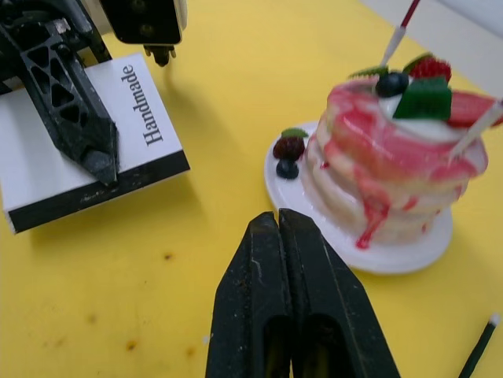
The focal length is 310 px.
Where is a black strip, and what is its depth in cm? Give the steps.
Position in the image: (45, 210)
Edge pixels: (12, 222), (186, 160)
Size in the image = √((186 - 12)² + (222 - 160)²) = 185 px
Actual size ≈ 8.1 cm
Distance from the camera = focal length · actual size / size in the image = 310 · 8.1 / 185 = 13.6 cm
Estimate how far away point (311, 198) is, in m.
0.177
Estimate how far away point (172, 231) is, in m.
0.162
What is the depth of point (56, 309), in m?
0.131
